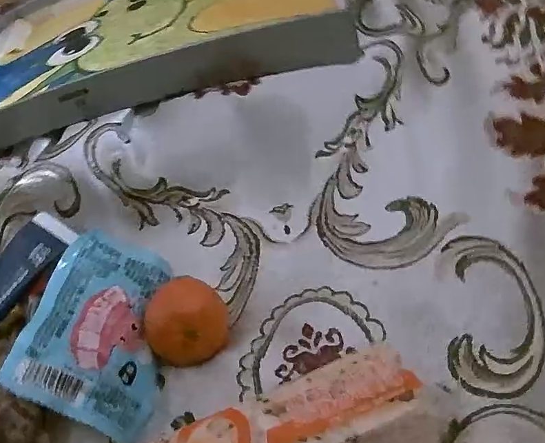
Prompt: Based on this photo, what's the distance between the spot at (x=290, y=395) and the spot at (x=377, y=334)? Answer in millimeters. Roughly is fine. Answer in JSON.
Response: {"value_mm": 56}

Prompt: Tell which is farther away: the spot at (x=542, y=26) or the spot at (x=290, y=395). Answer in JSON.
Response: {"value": "spot at (x=542, y=26)"}

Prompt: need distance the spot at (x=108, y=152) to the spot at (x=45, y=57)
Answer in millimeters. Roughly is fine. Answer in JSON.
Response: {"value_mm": 227}

